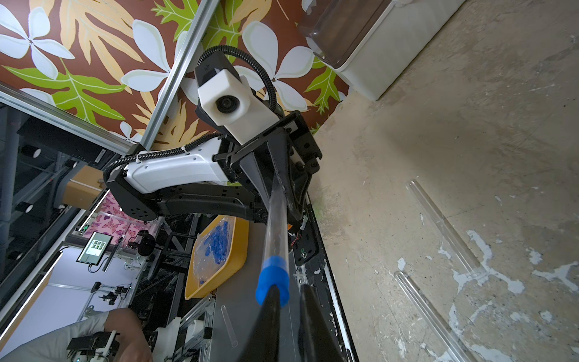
Prompt: Length of the straight line joining the spot at pixel (409, 118) and the spot at pixel (209, 17)? Answer in centimeters.
Response: 48.2 centimetres

Prompt: I'd like the distance from the camera to the spot at pixel (117, 181). Answer in centimeters.
Response: 35.0 centimetres

Prompt: How much deeper does the spot at pixel (321, 226) sit in the image than the spot at pixel (137, 174)? Answer in centimeters.
Response: 12.1 centimetres

Prompt: Need the closer of the spot at pixel (409, 118) and the spot at pixel (209, 17) to the camera.
Response: the spot at pixel (409, 118)

Prompt: How far into the scene is the spot at pixel (342, 157), counting from the camera? Answer in centimeters.
Response: 51.2 centimetres

Prompt: Where along the depth axis is the spot at pixel (469, 103), counting from the camera? Answer in centimeters.
Response: 32.3 centimetres

Prompt: How far is the spot at pixel (321, 226) located from the spot at pixel (342, 157)? Answer in centimeters.
Response: 16.9 centimetres

